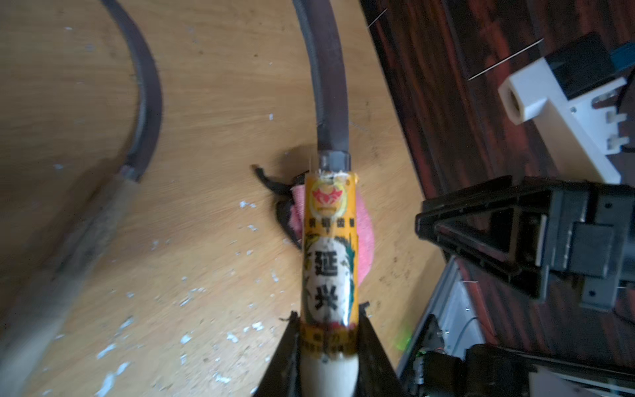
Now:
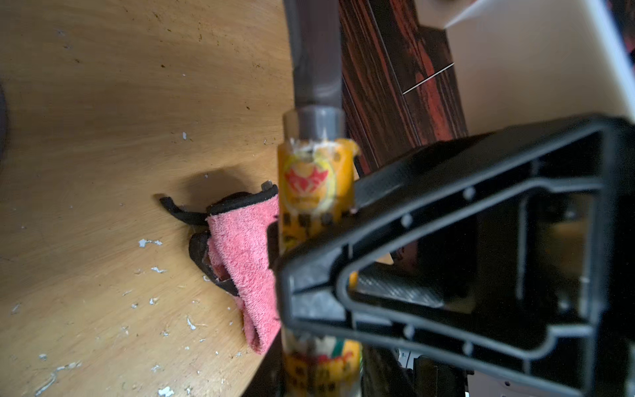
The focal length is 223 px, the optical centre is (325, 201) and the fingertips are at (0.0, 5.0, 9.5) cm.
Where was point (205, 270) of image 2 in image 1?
[289, 232]
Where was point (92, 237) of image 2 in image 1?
[212, 195]
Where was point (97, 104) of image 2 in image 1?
[213, 88]
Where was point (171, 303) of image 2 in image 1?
[261, 257]
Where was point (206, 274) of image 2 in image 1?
[288, 236]
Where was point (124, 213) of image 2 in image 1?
[230, 178]
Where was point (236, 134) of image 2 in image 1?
[310, 117]
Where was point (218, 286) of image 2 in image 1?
[294, 249]
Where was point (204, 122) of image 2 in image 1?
[286, 106]
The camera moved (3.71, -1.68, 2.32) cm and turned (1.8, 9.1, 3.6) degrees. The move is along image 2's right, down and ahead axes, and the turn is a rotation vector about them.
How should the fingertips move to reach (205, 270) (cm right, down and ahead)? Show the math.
In image 1: (289, 232)
Lens distortion: small
With the camera's turn undone = (289, 232) rotated by (-1.8, -9.1, -3.6) degrees = (253, 244)
Shift in x = 253 − 205 = 48 px
Pixels from centre = 253 − 325 = -72 px
Depth = (focal length × move right − pixels from centre × move ahead) / shift = (223 × 3.71 − (-72) × 2.32) / 48 = (827.33 − (-167.04)) / 48 = 994.37 / 48 = 20.7 cm
Right of the camera ≈ -11.2 cm
Down from the camera ≈ 6.0 cm
From the fingertips = (right, down, depth) − fingertips = (-11.2, 6.0, 20.7) − (0.0, 5.0, 9.5) = (-11.2, 1.0, 11.2) cm
If I closed now, would that point be between the fingertips? no
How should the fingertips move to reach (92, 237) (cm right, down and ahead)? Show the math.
In image 1: (212, 195)
Lens distortion: small
With the camera's turn undone = (212, 195) rotated by (-1.8, -9.1, -3.6) degrees = (163, 211)
Shift in x = 163 − 92 = 71 px
Pixels from centre = 163 − 325 = -162 px
Depth = (focal length × move right − pixels from centre × move ahead) / shift = (223 × 3.71 − (-162) × 2.32) / 71 = (827.33 − (-375.84)) / 71 = 1203.17 / 71 = 16.9 cm
Right of the camera = (x − centre x) × depth / focal length = (92 − 325) × 16.9 / 223 = -17.7 cm
Down from the camera = (y − centre y) × depth / focal length = (237 − 201) × 16.9 / 223 = 2.7 cm
From the fingertips = (right, down, depth) − fingertips = (-17.7, 2.7, 16.9) − (0.0, 5.0, 9.5) = (-17.7, -2.3, 7.4) cm
If I closed now, would that point be between the fingertips? no
